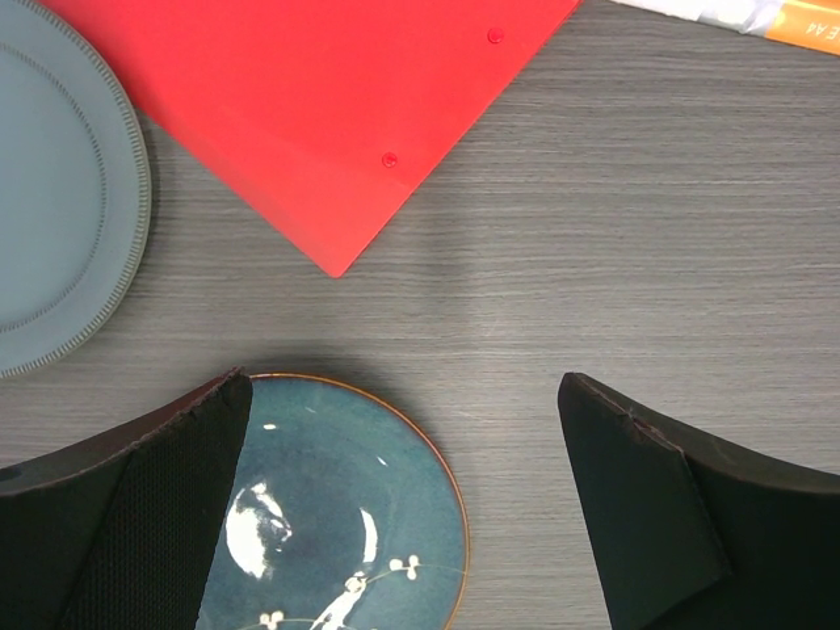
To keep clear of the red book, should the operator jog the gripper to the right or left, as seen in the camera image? right
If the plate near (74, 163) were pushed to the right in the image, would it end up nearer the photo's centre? yes
